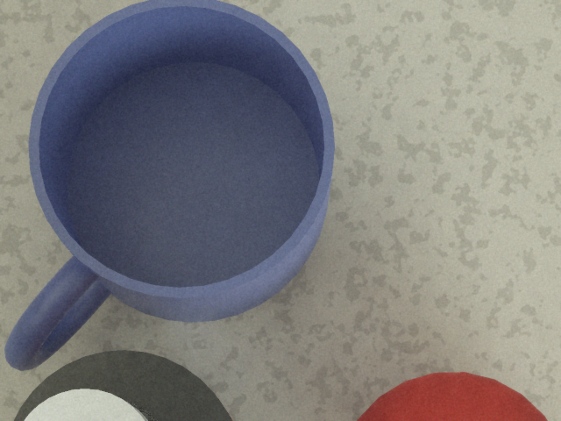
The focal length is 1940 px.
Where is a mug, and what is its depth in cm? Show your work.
Location: (175, 168)
Opposite edges: (30, 175), (326, 209)
Apparent size = √((326 − 30)² + (209 − 175)²) = 298 px
Real size ≈ 8.8 cm
Depth = focal length × real size / apparent size = 1940 × 8.8 / 298 = 57.3 cm
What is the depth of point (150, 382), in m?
0.468
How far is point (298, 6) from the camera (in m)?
0.646
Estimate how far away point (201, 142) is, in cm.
63.5
